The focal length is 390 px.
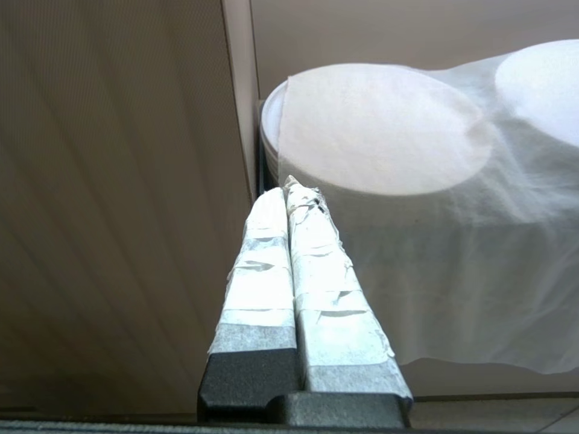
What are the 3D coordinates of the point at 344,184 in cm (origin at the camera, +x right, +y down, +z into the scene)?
(4.7, -2.8, 34.8)

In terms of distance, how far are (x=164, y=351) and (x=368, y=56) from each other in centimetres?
49.5

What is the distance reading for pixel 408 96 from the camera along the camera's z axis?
1.454 feet

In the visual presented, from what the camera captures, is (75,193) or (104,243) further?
(104,243)

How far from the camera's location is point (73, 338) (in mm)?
444

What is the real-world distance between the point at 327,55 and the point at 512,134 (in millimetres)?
277

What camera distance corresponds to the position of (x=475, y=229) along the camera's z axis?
0.363 metres

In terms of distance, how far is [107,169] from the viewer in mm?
270

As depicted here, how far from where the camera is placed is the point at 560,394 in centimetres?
66.1

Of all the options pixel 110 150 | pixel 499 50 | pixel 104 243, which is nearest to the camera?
pixel 110 150

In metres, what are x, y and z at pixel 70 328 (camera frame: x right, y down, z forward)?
(-0.256, 0.131, 0.427)

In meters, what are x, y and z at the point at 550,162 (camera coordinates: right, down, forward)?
(0.246, -0.052, 0.388)

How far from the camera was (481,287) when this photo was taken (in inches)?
16.37

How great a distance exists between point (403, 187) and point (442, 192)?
35 mm

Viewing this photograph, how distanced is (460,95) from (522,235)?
0.575ft

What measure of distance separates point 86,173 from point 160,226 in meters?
0.072

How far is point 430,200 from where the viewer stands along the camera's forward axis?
35.0cm

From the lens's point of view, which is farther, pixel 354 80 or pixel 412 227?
pixel 354 80

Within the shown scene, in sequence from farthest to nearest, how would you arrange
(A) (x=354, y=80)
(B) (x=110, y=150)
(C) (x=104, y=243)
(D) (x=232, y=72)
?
1. (A) (x=354, y=80)
2. (C) (x=104, y=243)
3. (B) (x=110, y=150)
4. (D) (x=232, y=72)

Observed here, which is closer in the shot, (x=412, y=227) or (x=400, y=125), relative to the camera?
(x=412, y=227)

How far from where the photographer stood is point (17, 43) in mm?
195

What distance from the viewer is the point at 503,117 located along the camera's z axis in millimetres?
415

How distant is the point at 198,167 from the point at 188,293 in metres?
0.165
